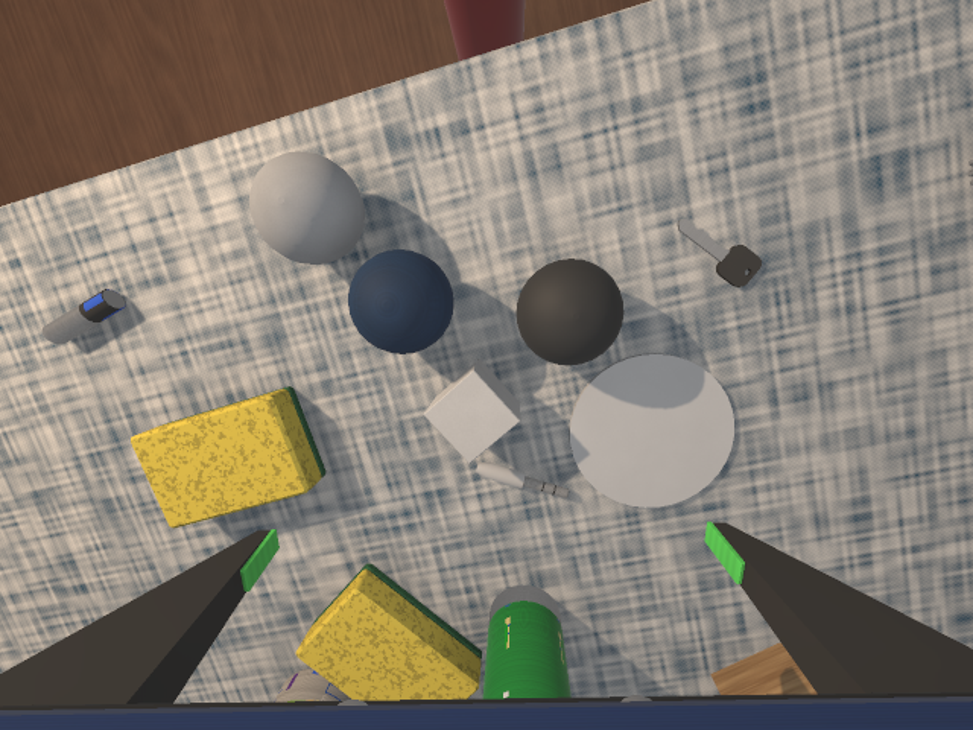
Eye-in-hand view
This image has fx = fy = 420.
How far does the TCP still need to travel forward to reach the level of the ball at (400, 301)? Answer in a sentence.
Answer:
Counting only the direction the gripper points, the ball at (400, 301) is ahead of the jaw tips by 11.5 centimetres.
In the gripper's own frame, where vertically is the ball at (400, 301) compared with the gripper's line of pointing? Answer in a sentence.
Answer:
In the tool frame, the up-or-down offset from the tool line to the ball at (400, 301) is 4.5 centimetres up.
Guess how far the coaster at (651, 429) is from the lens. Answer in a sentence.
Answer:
From the viewpoint of this photo, the coaster is 26.2 centimetres away.
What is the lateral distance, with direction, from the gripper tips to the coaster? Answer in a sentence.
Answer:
Laterally, the coaster lies away from the gripper tips by 10.1 centimetres right.
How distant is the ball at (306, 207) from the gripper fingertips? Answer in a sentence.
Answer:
The distance from the fingertips to the ball at (306, 207) is 17.5 centimetres.
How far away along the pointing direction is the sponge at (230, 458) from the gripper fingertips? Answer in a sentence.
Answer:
The fingertips would draw level with the sponge at (230, 458) after a forward move of 14.3 centimetres.
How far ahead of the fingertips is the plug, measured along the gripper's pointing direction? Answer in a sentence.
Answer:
The axial distance from the jaws to the plug is 14.7 centimetres.
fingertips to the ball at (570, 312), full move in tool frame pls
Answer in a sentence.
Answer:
Using the gripper's own axes, the move from the fingertips to the ball at (570, 312) is 3.9 centimetres right, 4.1 centimetres up and 10.8 centimetres forward.
